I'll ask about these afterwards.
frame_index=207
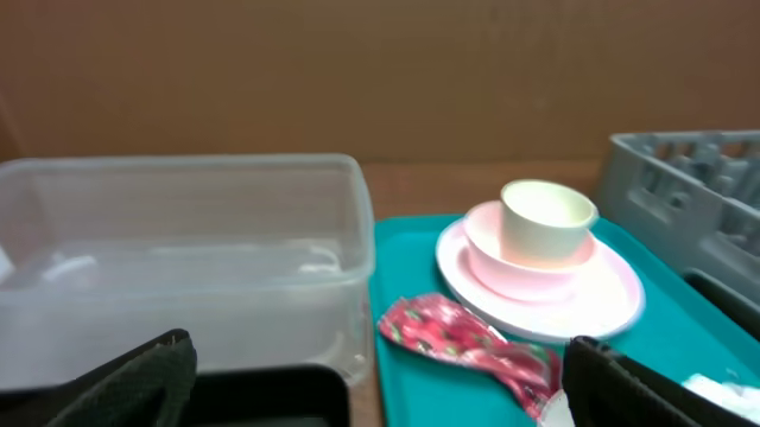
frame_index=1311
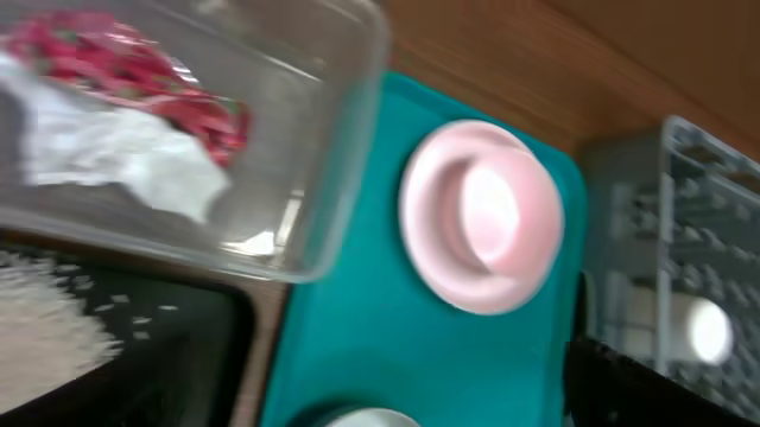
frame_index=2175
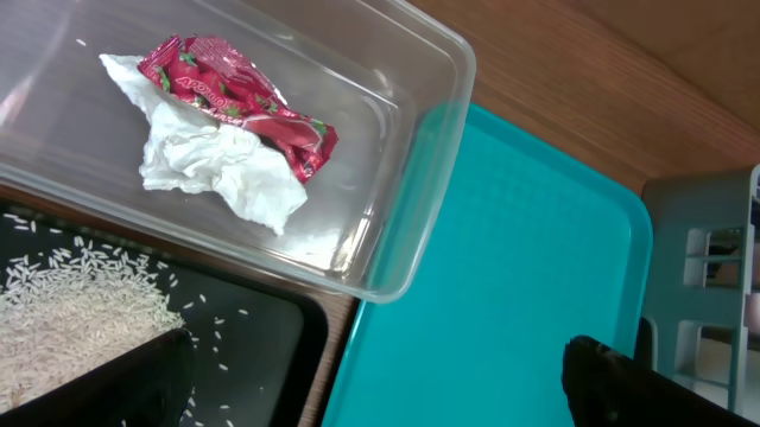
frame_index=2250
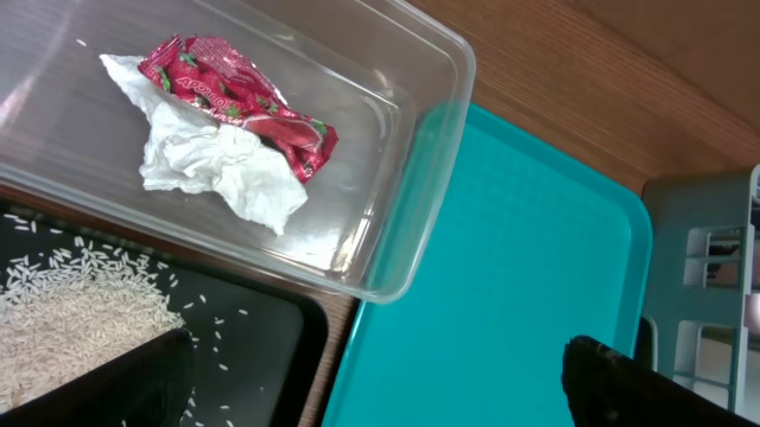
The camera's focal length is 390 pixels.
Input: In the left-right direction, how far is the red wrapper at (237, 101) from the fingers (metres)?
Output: left: 0.097
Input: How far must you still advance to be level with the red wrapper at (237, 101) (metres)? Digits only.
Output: 0.200
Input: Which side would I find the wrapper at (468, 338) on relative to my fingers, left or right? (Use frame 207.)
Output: right
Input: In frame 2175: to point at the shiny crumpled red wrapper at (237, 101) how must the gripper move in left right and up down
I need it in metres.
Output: left: 0.097, up: 0.026
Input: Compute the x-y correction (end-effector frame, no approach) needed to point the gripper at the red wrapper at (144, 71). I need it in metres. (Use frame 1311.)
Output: left: 0.150, up: 0.047
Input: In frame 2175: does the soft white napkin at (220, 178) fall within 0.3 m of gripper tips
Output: Yes
